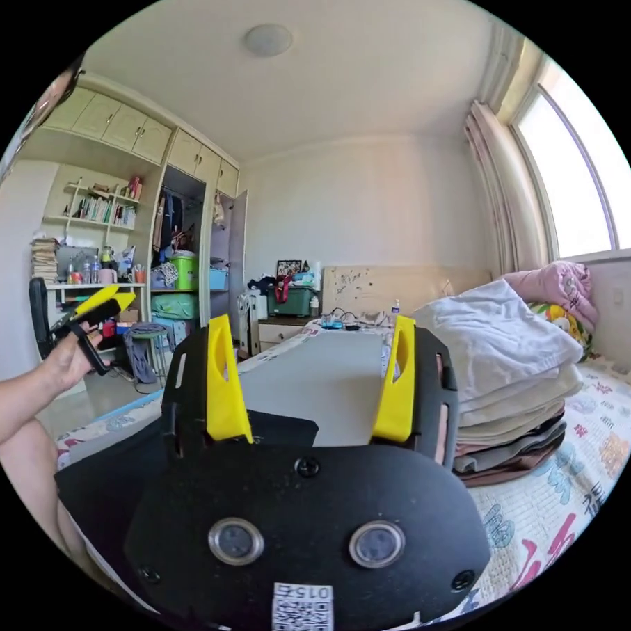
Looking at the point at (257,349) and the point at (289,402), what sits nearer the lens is the point at (289,402).
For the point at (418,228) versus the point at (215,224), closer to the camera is the point at (418,228).
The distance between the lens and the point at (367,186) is 3.31 m.
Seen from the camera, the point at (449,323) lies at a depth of 0.68 m.
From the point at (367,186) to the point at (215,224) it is 3.38 m.
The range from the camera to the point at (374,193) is 3.29 m.
